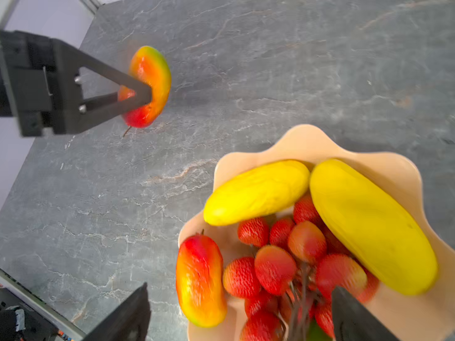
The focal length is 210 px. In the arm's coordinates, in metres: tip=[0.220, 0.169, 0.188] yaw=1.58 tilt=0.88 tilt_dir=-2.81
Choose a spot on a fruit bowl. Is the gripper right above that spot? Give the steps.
Fruit bowl: at (421, 319)
Going straight down, the gripper lands at: (277, 280)
Error right in the image ~ 0.108 m
Error up in the image ~ -0.027 m
Image right, in the arm's axes = (cos(yaw), sin(yaw)) = (cos(1.58), sin(1.58)) = (-0.009, 1.000)
Image up, in the arm's axes = (-sin(yaw), cos(yaw)) = (-1.000, -0.009)
Move = error right * image right + error up * image up = 0.108 * (-0.009, 1.000) + (-0.027) * (-1.000, -0.009) = (0.026, 0.108) m
New position = tip + move = (0.220, 0.169) + (0.026, 0.108) = (0.246, 0.277) m
Distance to move = sqrt(0.026**2 + 0.108**2) = 0.111 m
Lined up (within 0.02 m)? 0.111 >= 0.02, so no
